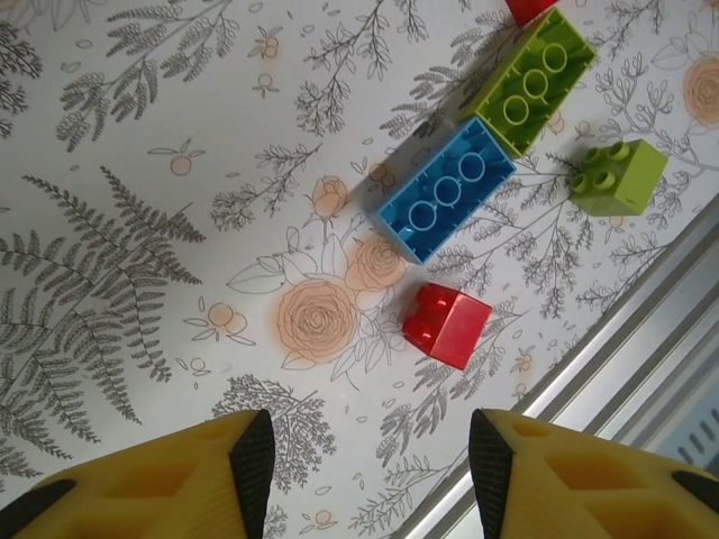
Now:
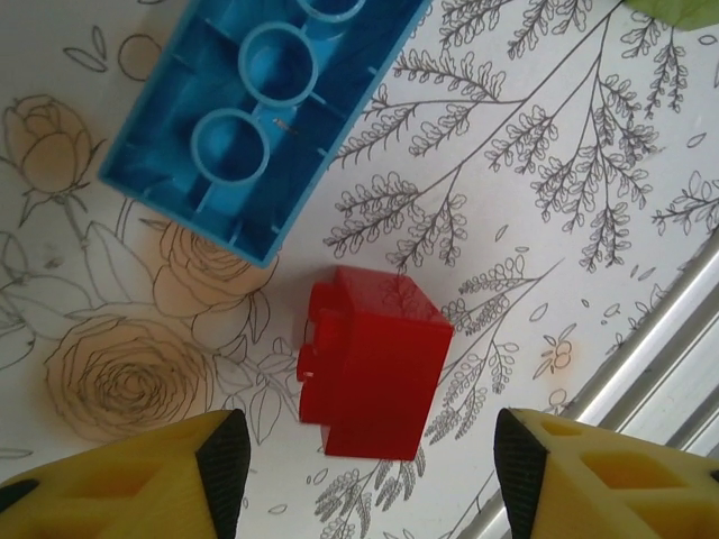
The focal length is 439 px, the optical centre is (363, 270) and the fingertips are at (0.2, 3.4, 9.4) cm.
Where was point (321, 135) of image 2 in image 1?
[455, 219]
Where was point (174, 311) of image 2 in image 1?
[351, 285]
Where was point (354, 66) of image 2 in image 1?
[471, 197]
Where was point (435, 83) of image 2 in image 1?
[489, 212]
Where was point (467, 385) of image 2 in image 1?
[476, 367]
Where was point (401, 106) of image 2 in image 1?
[474, 217]
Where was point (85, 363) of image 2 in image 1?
[301, 301]
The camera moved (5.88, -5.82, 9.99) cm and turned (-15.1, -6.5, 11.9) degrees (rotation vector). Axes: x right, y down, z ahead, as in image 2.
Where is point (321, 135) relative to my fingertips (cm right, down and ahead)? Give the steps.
In image 1: (455, 219)
Lens distortion: small
Without the rotation = (455, 219) rotated by (15.1, 6.5, -11.9) degrees = (491, 66)
Shift in x = 491 - 321 = 170 px
Pixels from centre = 491 - 363 = 128 px
Depth = (focal length * move right - pixels from centre * move ahead) / shift = (439 * 5.88 - 128 * 9.99) / 170 = (2581.32 - 1278.72) / 170 = 1302.6 / 170 = 7.7 cm
Right of the camera = (x - centre x) * depth / focal length = (321 - 363) * 7.7 / 439 = -0.7 cm
Down from the camera = (y - centre y) * depth / focal length = (135 - 270) * 7.7 / 439 = -2.4 cm
Offset = (right, down, depth) - fingertips = (-0.7, -2.4, 7.7) - (0.2, 3.4, 9.4) = (-0.9, -5.8, -1.7) cm
Between the fingers? no
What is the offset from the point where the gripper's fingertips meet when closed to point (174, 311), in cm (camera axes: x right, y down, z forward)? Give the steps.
In image 1: (351, 285)
Lens distortion: small
Without the rotation = (351, 285) rotated by (15.1, 6.5, -11.9) degrees = (392, 165)
Shift in x = 392 - 174 = 218 px
Pixels from centre = 392 - 363 = 29 px
Depth = (focal length * move right - pixels from centre * move ahead) / shift = (439 * 5.88 - 29 * 9.99) / 218 = (2581.32 - 289.71) / 218 = 2291.61 / 218 = 10.5 cm
Right of the camera = (x - centre x) * depth / focal length = (174 - 363) * 10.5 / 439 = -4.5 cm
Down from the camera = (y - centre y) * depth / focal length = (311 - 270) * 10.5 / 439 = 1.0 cm
Offset = (right, down, depth) - fingertips = (-4.5, 1.0, 10.5) - (0.2, 3.4, 9.4) = (-4.7, -2.4, 1.1) cm
Between the fingers? no
